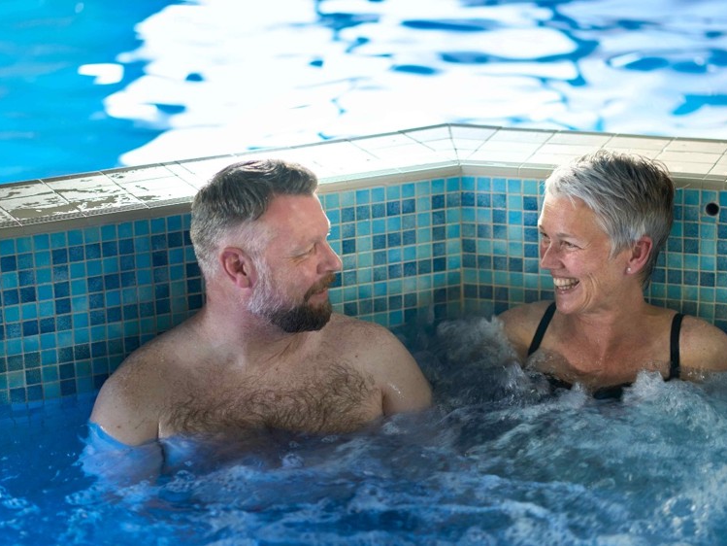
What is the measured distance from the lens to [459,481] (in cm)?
335

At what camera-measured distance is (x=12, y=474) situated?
353 cm

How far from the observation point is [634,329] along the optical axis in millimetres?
3821

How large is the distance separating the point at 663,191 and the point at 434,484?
1.11m

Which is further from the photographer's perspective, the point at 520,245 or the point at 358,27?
the point at 358,27

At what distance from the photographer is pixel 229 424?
351 centimetres

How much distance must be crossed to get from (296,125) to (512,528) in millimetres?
3968

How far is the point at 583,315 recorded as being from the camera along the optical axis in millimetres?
3841

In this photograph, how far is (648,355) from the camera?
3.80 meters

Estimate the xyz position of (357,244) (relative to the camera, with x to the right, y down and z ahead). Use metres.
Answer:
(-0.02, -0.10, 4.11)

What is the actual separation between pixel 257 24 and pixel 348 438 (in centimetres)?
577

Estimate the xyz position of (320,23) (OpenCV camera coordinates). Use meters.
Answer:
(-0.30, -1.77, 8.72)

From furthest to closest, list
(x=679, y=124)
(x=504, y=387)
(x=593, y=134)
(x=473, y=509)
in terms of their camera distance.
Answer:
(x=679, y=124), (x=593, y=134), (x=504, y=387), (x=473, y=509)

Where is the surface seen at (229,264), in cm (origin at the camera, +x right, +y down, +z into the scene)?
(-37, -2, 339)

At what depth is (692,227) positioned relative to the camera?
13.0ft

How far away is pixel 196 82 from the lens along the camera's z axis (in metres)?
7.76

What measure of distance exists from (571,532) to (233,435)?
1006 mm

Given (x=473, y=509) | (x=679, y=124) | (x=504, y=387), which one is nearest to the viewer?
(x=473, y=509)

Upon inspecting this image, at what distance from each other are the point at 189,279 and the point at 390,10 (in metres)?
5.52

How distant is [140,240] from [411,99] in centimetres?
361

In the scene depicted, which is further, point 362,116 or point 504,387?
point 362,116

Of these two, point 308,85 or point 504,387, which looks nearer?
point 504,387

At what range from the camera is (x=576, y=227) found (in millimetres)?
3580
